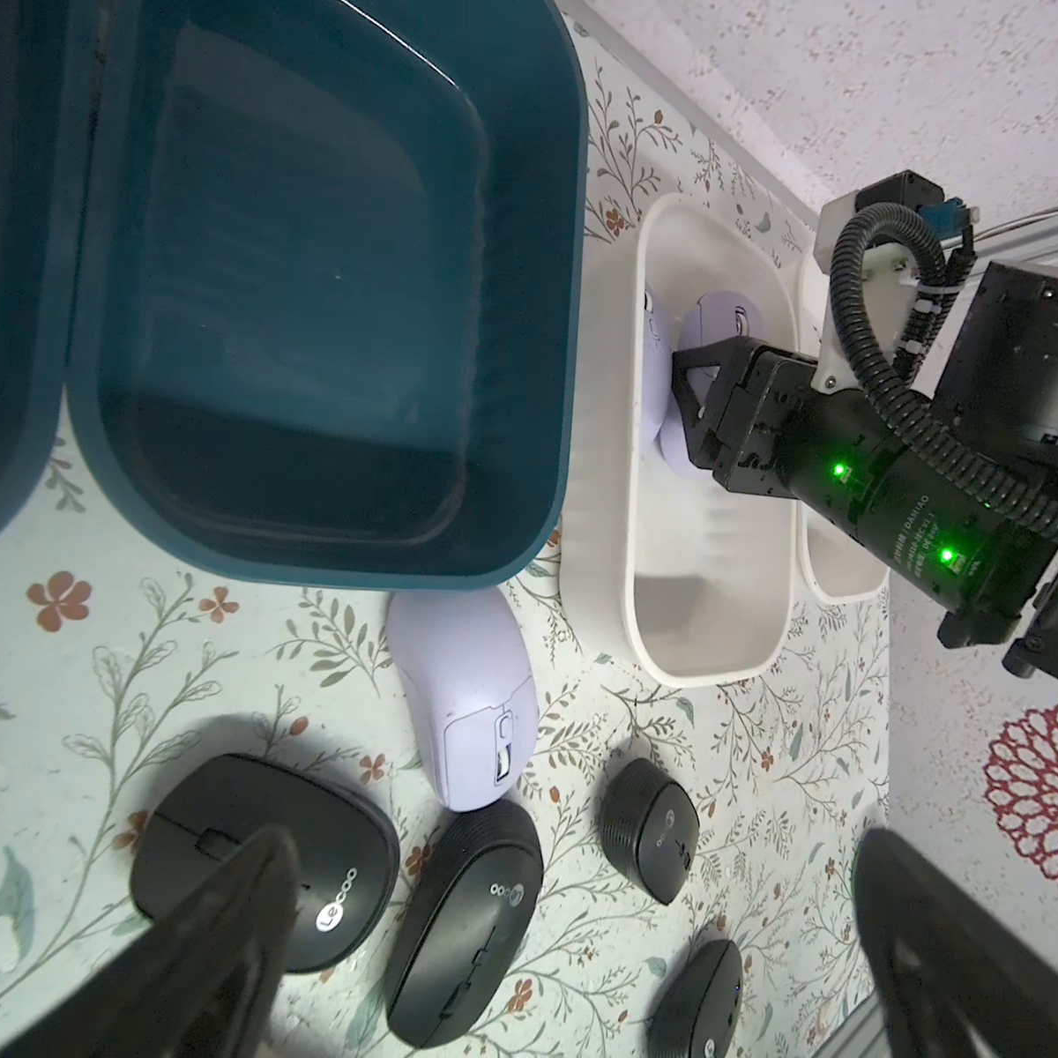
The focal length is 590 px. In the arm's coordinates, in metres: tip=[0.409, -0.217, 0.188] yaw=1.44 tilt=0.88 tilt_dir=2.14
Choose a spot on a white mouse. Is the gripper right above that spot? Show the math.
White mouse: at (458, 644)
Going straight down, the gripper lands at: (259, 682)
Offset right in the image ≈ 0.070 m
Offset up in the image ≈ 0.010 m
Image right, in the arm's axes = (cos(yaw), sin(yaw)) = (cos(1.44), sin(1.44)) = (0.130, 0.991)
Image up, in the arm's axes = (-sin(yaw), cos(yaw)) = (-0.991, 0.130)
Move = offset right * image right + offset up * image up = 0.070 * (0.130, 0.991) + 0.010 * (-0.991, 0.130) = (-0.001, 0.071) m
Target = tip + move = (0.409, -0.217) + (-0.001, 0.071) = (0.408, -0.146) m
Length of the move = sqrt((-0.001)^2 + 0.071^2) = 0.071 m
Lined up (within 0.02 m)? 0.071 >= 0.02, so no
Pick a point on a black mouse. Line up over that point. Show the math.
Black mouse: at (710, 972)
Going straight down, the gripper lands at: (259, 682)
Offset right in the image ≈ 0.274 m
Offset up in the image ≈ -0.213 m
Image right, in the arm's axes = (cos(yaw), sin(yaw)) = (cos(1.44), sin(1.44)) = (0.130, 0.991)
Image up, in the arm's axes = (-sin(yaw), cos(yaw)) = (-0.991, 0.130)
Move = offset right * image right + offset up * image up = 0.274 * (0.130, 0.991) + (-0.213) * (-0.991, 0.130) = (0.247, 0.244) m
Target = tip + move = (0.409, -0.217) + (0.247, 0.244) = (0.656, 0.027) m
Length of the move = sqrt(0.247^2 + 0.244^2) = 0.347 m
Already lined up (within 0.02 m)? 0.347 >= 0.02, so no
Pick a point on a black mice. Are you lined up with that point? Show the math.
Black mice: at (480, 879)
Going straight down, the gripper lands at: (259, 682)
Offset right in the image ≈ 0.085 m
Offset up in the image ≈ -0.089 m
Image right, in the arm's axes = (cos(yaw), sin(yaw)) = (cos(1.44), sin(1.44)) = (0.130, 0.991)
Image up, in the arm's axes = (-sin(yaw), cos(yaw)) = (-0.991, 0.130)
Move = offset right * image right + offset up * image up = 0.085 * (0.130, 0.991) + (-0.089) * (-0.991, 0.130) = (0.099, 0.073) m
Target = tip + move = (0.409, -0.217) + (0.099, 0.073) = (0.508, -0.144) m
Length of the move = sqrt(0.099^2 + 0.073^2) = 0.123 m
Lined up (within 0.02 m)? 0.123 >= 0.02, so no
